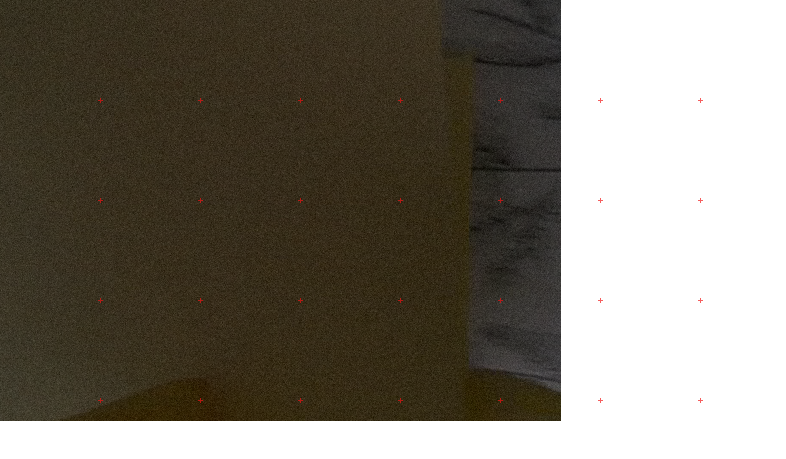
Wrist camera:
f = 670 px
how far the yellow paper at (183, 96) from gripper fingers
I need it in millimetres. The fingertips are 53 mm from the yellow paper at (183, 96).
